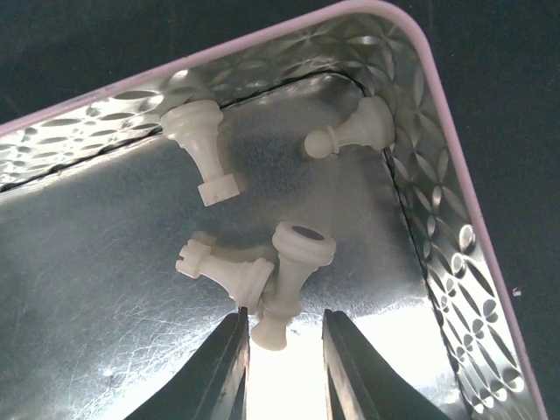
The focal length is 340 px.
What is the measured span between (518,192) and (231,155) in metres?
0.097

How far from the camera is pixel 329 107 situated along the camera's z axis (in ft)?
0.357

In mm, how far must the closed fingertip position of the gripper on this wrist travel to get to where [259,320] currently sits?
16

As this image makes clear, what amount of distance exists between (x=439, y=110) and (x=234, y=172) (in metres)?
0.064

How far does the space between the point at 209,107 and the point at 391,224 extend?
6.8 cm

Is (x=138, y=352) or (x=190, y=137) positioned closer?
(x=190, y=137)

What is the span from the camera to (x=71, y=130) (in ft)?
0.260

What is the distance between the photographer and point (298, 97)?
0.109 metres

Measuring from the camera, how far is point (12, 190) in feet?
0.370

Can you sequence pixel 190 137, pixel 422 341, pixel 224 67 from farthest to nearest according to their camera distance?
pixel 422 341 > pixel 190 137 > pixel 224 67

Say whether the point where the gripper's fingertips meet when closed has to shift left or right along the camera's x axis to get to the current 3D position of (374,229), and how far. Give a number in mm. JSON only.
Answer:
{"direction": "right", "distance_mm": 29}

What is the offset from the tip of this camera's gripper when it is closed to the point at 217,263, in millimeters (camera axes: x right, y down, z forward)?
(-22, -16, 14)

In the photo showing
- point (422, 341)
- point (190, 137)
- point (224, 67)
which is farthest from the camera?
point (422, 341)

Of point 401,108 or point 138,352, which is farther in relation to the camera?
point 138,352

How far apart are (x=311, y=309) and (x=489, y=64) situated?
0.100m

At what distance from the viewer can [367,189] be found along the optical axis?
0.366 feet

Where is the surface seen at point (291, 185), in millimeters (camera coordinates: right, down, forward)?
(5, -8, 112)

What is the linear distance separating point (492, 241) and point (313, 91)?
0.258 ft

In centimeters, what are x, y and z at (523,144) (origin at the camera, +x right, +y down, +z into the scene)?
(8.2, -2.2, 11.2)

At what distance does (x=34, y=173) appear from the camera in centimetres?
10.6

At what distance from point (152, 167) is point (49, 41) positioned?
0.053 metres

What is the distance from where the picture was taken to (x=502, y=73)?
0.110 meters

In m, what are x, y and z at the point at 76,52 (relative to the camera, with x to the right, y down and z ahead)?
(-0.066, -0.052, 0.111)

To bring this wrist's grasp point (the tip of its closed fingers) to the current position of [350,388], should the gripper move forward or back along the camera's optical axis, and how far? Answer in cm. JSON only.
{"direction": "back", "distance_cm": 3.3}

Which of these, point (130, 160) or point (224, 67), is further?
point (130, 160)

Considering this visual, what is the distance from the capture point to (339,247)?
0.114 meters

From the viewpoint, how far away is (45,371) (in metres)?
0.119
